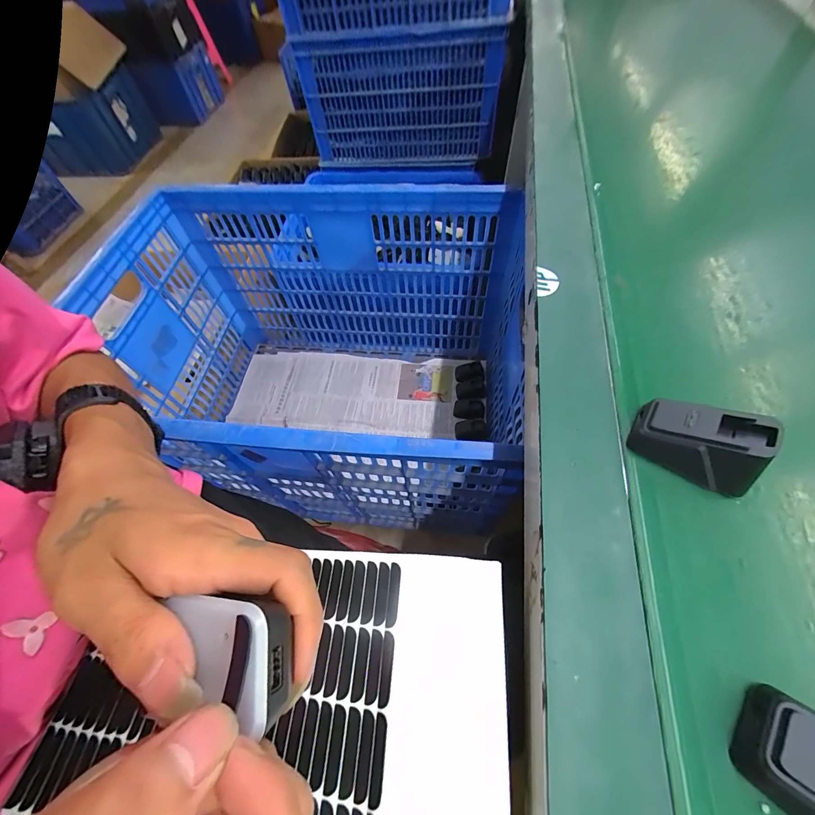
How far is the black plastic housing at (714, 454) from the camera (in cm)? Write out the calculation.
Endpoints: (628, 434), (771, 461)
Real size ≈ 9.1 cm
Size in pixels = sqrt((771 - 628)^2 + (461 - 434)^2) = 146 px
Focal length ≈ 350 px
Distance = focal length * real size / size in pixels = 350 * 9.1 / 146 = 21.8 cm
